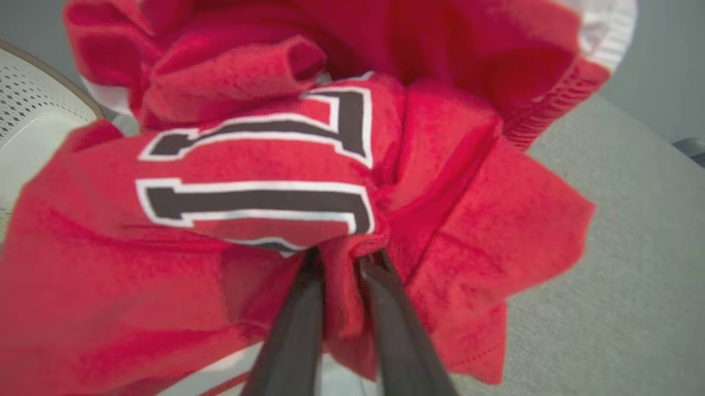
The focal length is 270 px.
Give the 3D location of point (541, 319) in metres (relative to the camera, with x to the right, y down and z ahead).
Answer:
(0.105, 0.062, 0.147)

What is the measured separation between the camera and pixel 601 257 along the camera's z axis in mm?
169

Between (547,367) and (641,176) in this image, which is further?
(641,176)

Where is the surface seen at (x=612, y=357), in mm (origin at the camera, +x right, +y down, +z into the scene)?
(152, 88, 150)

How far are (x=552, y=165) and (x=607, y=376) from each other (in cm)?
13.3

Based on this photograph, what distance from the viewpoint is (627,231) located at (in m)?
0.181

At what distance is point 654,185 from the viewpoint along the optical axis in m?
0.207

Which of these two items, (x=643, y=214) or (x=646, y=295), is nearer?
(x=646, y=295)

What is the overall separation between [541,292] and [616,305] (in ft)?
0.191

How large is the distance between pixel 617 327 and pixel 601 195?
89 mm

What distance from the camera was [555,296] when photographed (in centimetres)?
15.3

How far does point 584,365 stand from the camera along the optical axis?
0.475 feet

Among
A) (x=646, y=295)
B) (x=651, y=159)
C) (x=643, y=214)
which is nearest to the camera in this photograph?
(x=646, y=295)

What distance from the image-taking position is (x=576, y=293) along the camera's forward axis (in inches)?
6.15

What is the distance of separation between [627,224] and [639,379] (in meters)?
0.100

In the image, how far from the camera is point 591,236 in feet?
0.563

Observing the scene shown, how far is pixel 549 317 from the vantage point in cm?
14.8

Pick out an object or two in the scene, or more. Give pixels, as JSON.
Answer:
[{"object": "garment", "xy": [253, 164]}]
